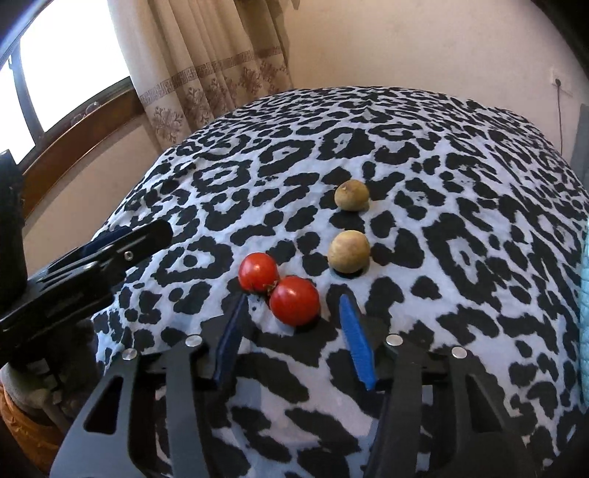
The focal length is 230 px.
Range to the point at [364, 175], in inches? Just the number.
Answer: 8.2
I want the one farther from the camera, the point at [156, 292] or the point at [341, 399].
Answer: point at [156, 292]
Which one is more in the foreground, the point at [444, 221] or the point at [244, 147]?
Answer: point at [444, 221]
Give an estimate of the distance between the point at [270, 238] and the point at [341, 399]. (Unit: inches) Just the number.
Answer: 5.1
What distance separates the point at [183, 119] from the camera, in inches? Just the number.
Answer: 23.4
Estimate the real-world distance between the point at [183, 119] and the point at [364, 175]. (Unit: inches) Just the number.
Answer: 26.0
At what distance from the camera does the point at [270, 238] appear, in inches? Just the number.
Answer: 7.3
